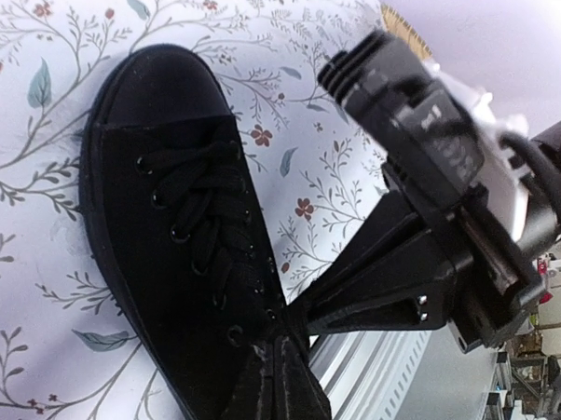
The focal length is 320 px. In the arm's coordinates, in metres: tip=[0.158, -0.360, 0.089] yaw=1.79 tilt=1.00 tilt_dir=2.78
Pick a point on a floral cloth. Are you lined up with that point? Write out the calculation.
Floral cloth: pixel (61, 357)
Where the gripper would land if lowered vertically: (209, 338)
Error right in the image ≈ -0.059 m
Error up in the image ≈ -0.018 m
Image right, in the arm's axes = (cos(yaw), sin(yaw)) = (cos(1.79), sin(1.79)) = (-0.217, 0.976)
Image up, in the arm's axes = (-sin(yaw), cos(yaw)) = (-0.976, -0.217)
Move = error right × image right + error up × image up = -0.059 × (-0.217, 0.976) + (-0.018) × (-0.976, -0.217) = (0.030, -0.054) m
Target = tip + move = (0.158, -0.360) + (0.030, -0.054) = (0.188, -0.414) m
Distance to move = √(0.030² + (-0.054)²) = 0.062 m
Lined up (within 0.02 m)? 0.062 ≥ 0.02, so no
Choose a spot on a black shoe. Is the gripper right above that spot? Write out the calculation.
Black shoe: pixel (179, 240)
Where the gripper would land if lowered vertically: (209, 338)
Error right in the image ≈ -0.017 m
Error up in the image ≈ 0.041 m
Image right, in the arm's axes = (cos(yaw), sin(yaw)) = (cos(1.79), sin(1.79)) = (-0.217, 0.976)
Image up, in the arm's axes = (-sin(yaw), cos(yaw)) = (-0.976, -0.217)
Move = error right × image right + error up × image up = -0.017 × (-0.217, 0.976) + 0.041 × (-0.976, -0.217) = (-0.036, -0.025) m
Target = tip + move = (0.158, -0.360) + (-0.036, -0.025) = (0.122, -0.385) m
Distance to move = √((-0.036)² + (-0.025)²) = 0.044 m
Lined up (within 0.02 m)? 0.044 ≥ 0.02, so no
